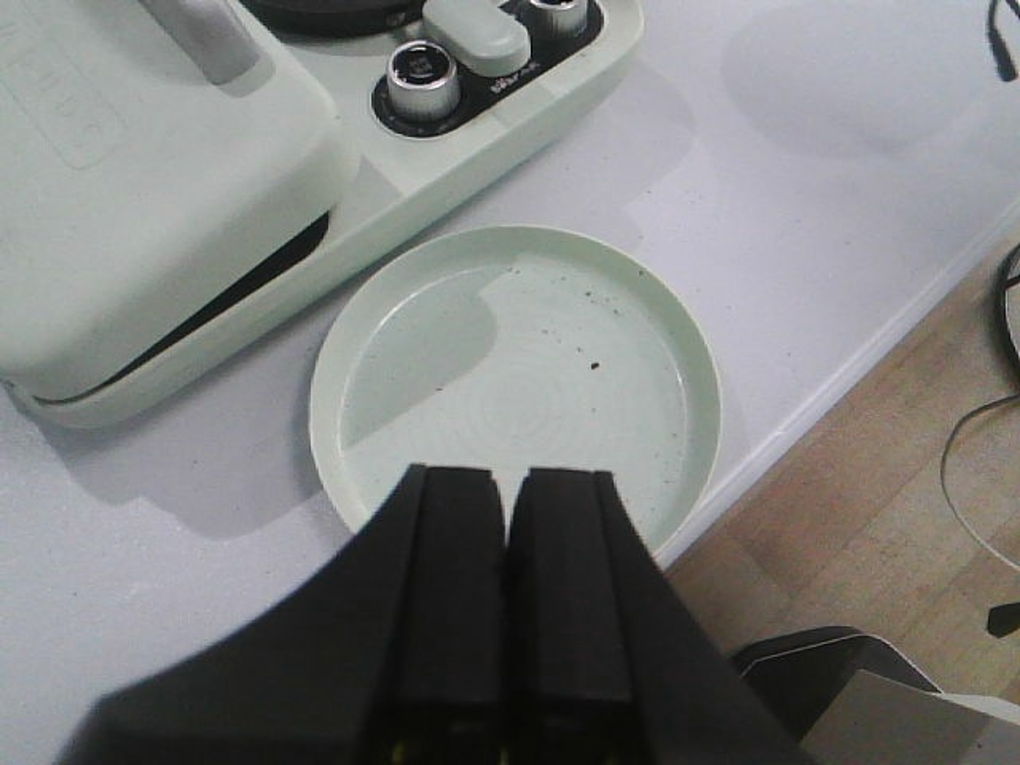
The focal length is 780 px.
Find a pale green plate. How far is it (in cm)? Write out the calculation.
Location: (512, 349)
Opposite edges: (316, 370), (719, 397)
Size in the image = √((719 − 316)² + (397 − 370)²) = 404 px
Physical size ≈ 18.5 cm
Distance = focal length × physical size / size in the image = 780 × 18.5 / 404 = 35.7 cm
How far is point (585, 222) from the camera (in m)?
0.422
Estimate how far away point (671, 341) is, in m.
0.377
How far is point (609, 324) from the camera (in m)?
0.387
